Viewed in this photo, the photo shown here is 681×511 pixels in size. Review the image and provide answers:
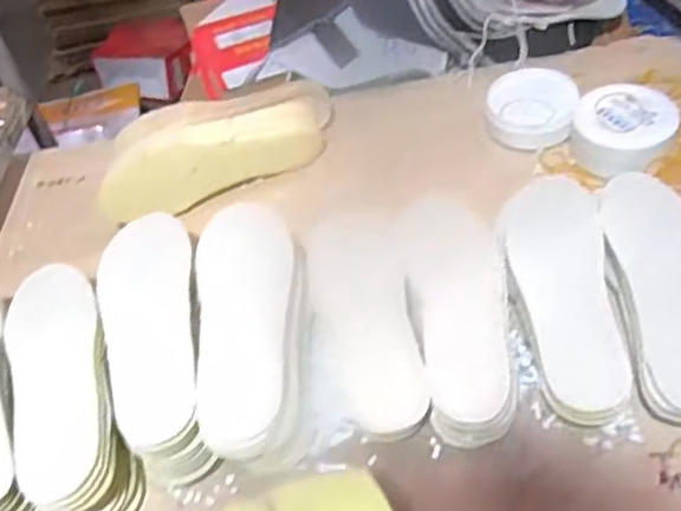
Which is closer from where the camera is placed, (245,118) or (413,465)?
(413,465)

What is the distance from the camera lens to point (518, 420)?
58.8 cm

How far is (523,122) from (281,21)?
0.369 metres

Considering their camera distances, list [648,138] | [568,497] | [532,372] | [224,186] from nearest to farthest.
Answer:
[568,497]
[532,372]
[648,138]
[224,186]

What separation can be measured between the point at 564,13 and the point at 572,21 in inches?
0.59

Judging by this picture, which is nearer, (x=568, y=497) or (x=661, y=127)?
(x=568, y=497)

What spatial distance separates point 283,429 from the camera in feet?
1.937

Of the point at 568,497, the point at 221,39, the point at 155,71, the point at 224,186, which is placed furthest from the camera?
the point at 155,71

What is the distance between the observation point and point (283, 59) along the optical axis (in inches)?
37.60

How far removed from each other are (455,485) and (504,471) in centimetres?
4.0

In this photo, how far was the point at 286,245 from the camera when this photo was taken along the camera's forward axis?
66.9cm

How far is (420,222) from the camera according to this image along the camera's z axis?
676 millimetres

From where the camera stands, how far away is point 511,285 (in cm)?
64.9

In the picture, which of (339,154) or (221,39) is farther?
(221,39)

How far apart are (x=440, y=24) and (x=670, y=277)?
1.441ft

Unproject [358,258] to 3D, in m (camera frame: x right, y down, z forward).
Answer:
(0.017, 0.003, 0.653)

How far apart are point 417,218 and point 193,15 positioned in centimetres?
72.9

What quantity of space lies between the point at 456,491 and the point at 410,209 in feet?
0.871

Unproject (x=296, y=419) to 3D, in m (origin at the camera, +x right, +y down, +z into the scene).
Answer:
(-0.037, 0.137, 0.595)

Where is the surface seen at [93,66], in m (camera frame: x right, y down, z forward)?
(-0.828, -0.634, 2.389)

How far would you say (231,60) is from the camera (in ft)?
3.764

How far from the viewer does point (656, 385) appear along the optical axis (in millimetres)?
559

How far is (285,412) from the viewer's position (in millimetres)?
593
